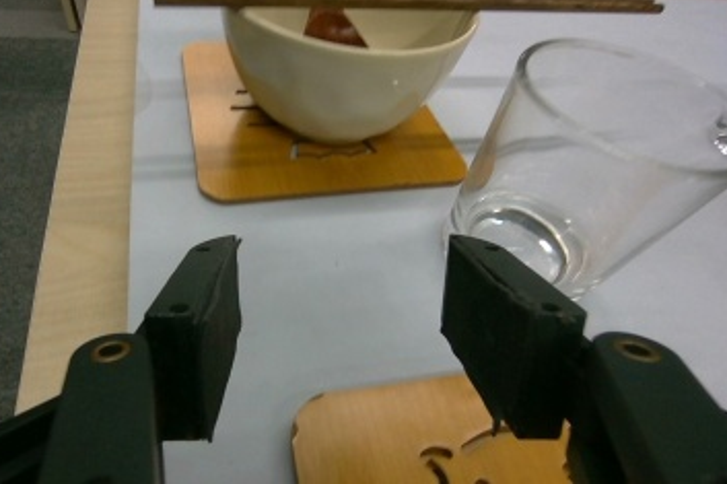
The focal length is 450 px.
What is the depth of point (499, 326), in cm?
7.9
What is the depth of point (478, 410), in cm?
14.6
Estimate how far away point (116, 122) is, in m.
0.260
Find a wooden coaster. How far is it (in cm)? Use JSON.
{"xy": [392, 433], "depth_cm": 13.8}
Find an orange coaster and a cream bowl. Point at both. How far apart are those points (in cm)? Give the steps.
Orange coaster: at (260, 165), depth ≈ 21.8 cm
Cream bowl: at (334, 89), depth ≈ 18.3 cm
Difference across the image ≈ 4.2 cm
Depth difference = 21.8 − 18.3 = 3.5 cm
Straight-line distance = √(difference across the image² + depth difference²) = √(4.2² + 3.5²) = 5.5 cm
